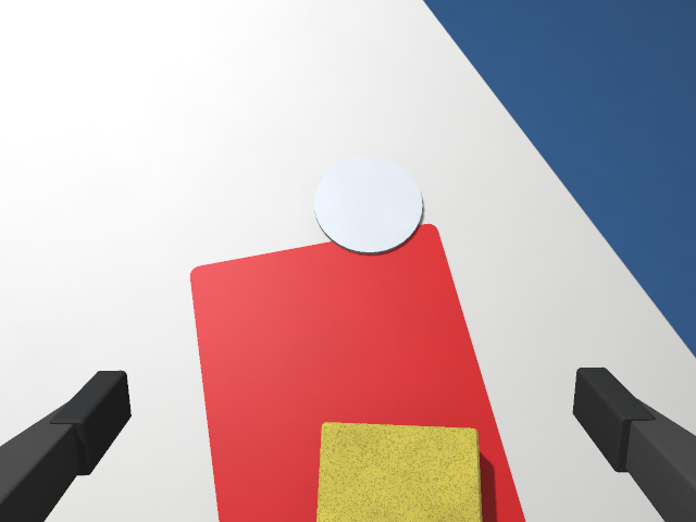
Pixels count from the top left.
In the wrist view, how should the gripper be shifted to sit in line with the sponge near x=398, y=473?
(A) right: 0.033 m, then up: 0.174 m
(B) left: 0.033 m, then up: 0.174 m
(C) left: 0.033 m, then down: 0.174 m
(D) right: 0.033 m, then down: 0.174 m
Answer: D
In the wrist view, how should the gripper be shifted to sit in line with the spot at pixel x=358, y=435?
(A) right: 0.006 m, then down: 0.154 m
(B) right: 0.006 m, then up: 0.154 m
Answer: A
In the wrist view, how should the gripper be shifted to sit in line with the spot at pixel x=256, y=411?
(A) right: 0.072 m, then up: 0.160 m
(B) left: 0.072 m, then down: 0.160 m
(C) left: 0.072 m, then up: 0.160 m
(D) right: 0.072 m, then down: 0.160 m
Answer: B
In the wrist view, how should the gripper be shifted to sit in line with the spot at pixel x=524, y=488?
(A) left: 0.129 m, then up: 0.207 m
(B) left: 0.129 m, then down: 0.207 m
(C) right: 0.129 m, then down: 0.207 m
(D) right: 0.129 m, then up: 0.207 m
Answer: C
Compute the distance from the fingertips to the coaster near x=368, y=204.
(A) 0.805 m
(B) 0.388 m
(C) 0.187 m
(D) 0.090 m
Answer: B
